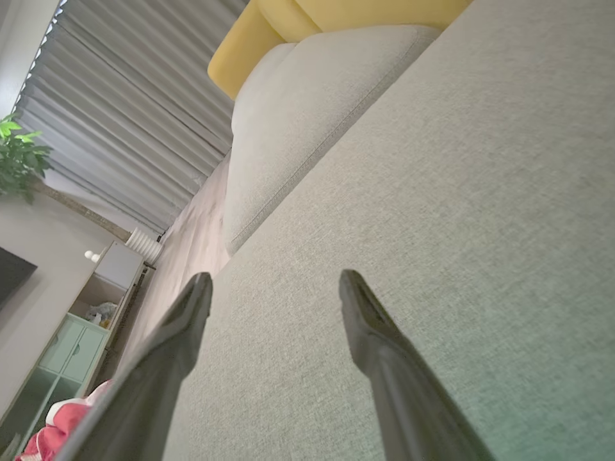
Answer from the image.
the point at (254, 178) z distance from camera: 68cm.
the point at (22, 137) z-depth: 261cm.
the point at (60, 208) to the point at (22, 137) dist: 75cm.
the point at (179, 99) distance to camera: 328cm.
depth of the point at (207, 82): 326cm.
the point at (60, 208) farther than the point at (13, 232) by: 59cm.
